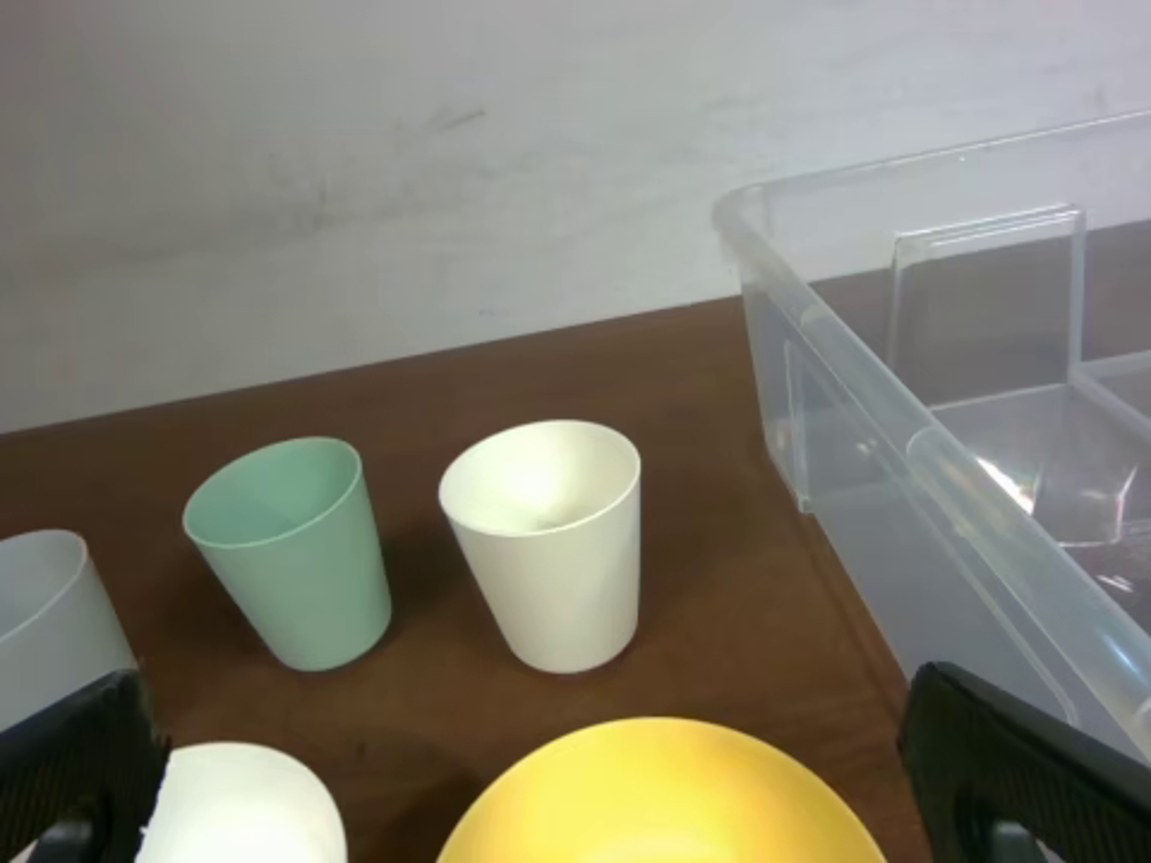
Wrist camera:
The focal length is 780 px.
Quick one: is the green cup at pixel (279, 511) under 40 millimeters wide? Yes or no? No
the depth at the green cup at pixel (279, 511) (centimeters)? 37 centimeters
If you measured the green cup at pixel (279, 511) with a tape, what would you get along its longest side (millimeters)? 101 millimeters
